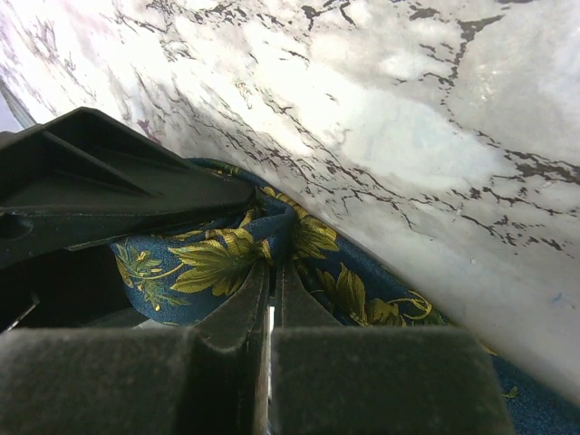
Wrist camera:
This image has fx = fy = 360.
Less than 3 inches from the camera: is that where the loose length seen at (381,299) is?
A: Yes
B: No
Answer: B: No
What's the z-distance of the spot at pixel (350,22) from the camera?
A: 6.6 inches
B: 13.2 inches
C: 26.1 inches
D: 3.3 inches
Answer: D: 3.3 inches
How big is the depth gap between the spot at pixel (260,178) and the spot at pixel (218,265)?
A: 0.9 inches
B: 2.0 inches
Answer: A: 0.9 inches
depth from camera for the spot at pixel (297,114)
A: 2.2 inches
B: 9.1 inches
C: 4.5 inches
Answer: C: 4.5 inches
What distance separates the spot at pixel (125,232) from the camera?
A: 22.5 inches
B: 13.6 inches
C: 5.0 inches
D: 8.2 inches
Answer: C: 5.0 inches
